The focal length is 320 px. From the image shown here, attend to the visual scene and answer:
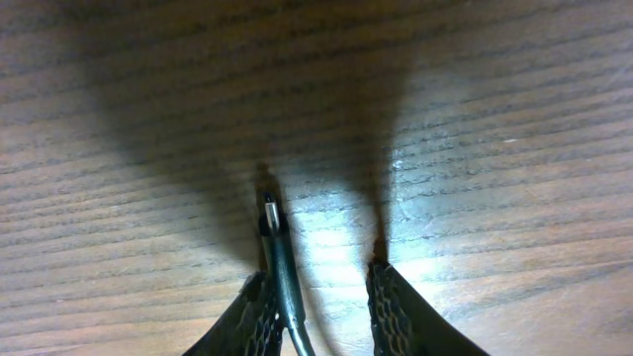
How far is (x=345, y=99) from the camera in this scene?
6.1 centimetres

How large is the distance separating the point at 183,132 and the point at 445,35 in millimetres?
52

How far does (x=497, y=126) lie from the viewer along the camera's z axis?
0.065m

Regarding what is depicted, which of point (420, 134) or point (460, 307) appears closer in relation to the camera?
point (420, 134)

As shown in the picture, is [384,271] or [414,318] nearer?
[414,318]

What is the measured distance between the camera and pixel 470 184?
7.5 cm

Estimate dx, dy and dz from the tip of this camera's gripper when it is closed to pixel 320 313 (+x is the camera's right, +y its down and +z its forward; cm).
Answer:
(0.3, 1.1, 1.3)

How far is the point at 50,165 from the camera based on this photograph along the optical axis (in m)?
0.067

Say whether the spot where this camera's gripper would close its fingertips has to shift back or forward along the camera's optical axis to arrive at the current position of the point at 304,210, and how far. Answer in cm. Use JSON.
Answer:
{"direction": "back", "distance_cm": 1.7}

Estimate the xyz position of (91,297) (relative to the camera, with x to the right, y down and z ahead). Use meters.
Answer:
(-0.068, 0.037, 0.097)

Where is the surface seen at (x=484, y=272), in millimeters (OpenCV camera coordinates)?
(52, 29, 97)

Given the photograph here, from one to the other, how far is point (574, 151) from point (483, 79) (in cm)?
3.1

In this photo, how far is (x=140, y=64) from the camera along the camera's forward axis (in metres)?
0.055

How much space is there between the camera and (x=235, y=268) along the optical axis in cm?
9.1

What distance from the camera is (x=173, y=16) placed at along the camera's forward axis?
51mm

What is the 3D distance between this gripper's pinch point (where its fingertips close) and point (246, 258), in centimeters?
2.3

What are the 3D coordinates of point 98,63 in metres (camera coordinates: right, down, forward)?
(-0.037, -0.019, 0.055)

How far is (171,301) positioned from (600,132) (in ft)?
0.395

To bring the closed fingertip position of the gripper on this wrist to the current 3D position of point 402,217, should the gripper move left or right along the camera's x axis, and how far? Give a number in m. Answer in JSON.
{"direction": "right", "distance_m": 0.022}

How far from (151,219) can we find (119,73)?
0.119ft

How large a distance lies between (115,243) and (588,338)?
0.571 feet

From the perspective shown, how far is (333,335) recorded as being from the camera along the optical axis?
11.7cm

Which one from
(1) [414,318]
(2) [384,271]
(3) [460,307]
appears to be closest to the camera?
(1) [414,318]

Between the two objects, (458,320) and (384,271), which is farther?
(458,320)

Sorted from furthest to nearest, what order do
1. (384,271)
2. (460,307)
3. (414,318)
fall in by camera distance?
1. (460,307)
2. (384,271)
3. (414,318)

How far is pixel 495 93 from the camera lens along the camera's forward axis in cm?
6.1
